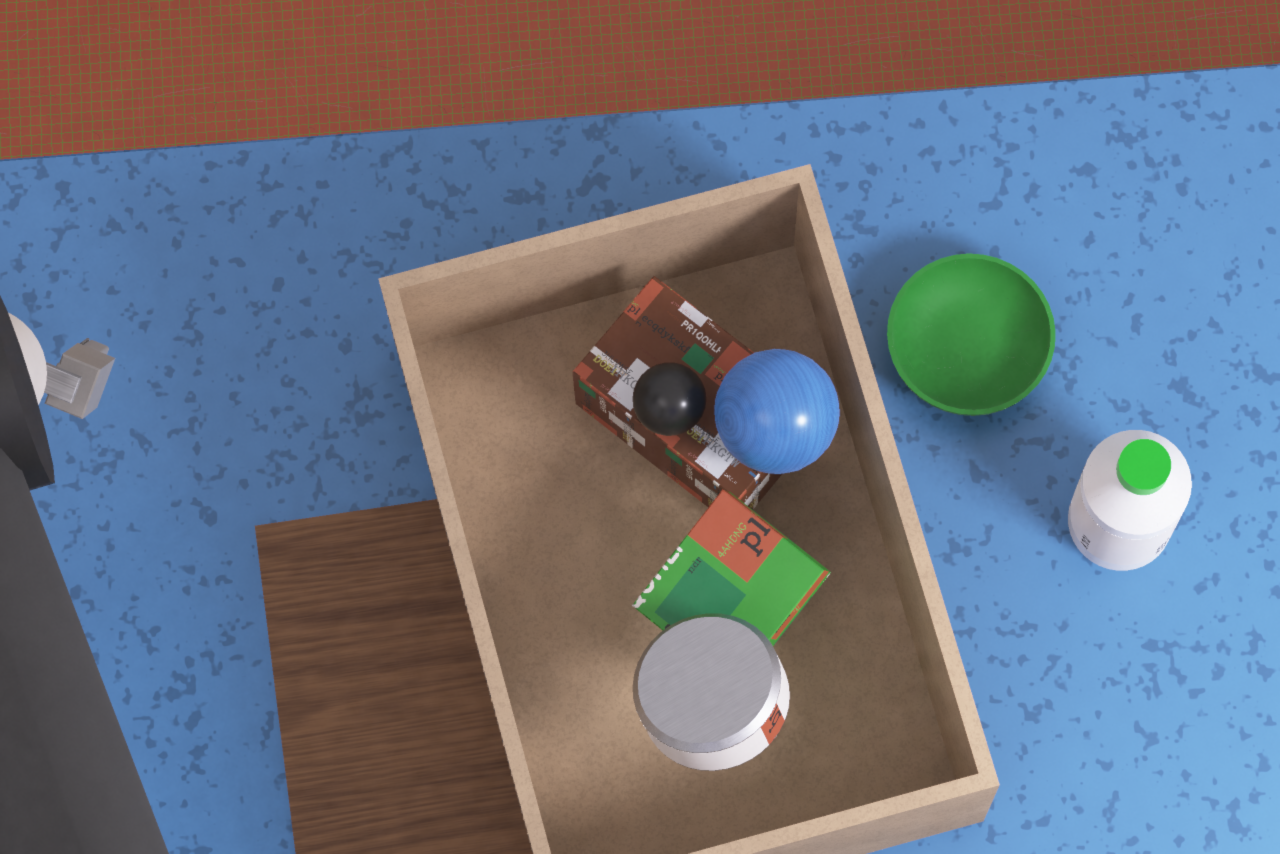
Range to the ball at <776, 411>? Measure in metres. Round it.
Answer:
~2.1m
Estimate how far from the lens the surface at <66, 120> is. Measure in metres. Round it.
Answer:
~3.2m
Tell me the distance from the camera to the can at <711, 692>. Measure in metres. Round it.
Answer:
~2.1m
